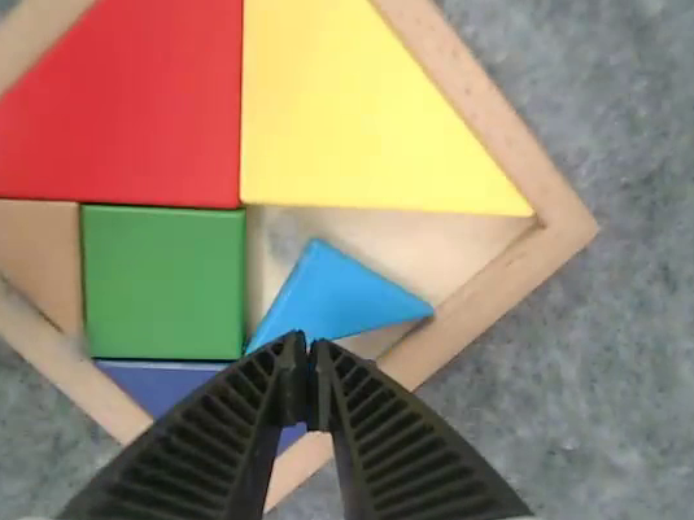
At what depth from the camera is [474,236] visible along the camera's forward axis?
0.477ft

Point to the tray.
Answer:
[546,228]

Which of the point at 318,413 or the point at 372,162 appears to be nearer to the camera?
the point at 318,413

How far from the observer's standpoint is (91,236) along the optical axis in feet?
0.438

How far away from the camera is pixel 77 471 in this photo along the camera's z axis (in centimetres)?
15.3

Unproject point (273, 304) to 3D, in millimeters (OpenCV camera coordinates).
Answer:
(-18, 11, 144)

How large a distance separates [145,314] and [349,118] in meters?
0.066

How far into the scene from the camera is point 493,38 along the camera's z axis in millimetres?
137

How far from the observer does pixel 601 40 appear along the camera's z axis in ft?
0.455

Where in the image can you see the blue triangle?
(334,292)

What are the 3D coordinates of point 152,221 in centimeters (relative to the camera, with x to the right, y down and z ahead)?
(-4.4, -0.9, 13.4)

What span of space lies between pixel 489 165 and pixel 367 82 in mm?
35

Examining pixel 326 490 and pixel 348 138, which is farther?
pixel 326 490

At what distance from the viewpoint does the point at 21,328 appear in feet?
0.451

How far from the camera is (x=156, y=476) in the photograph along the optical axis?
86 millimetres

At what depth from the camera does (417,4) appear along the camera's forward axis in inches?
5.03

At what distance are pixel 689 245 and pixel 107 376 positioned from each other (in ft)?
0.490

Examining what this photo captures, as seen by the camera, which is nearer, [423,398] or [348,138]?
[348,138]

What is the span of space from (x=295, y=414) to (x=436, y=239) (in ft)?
0.187
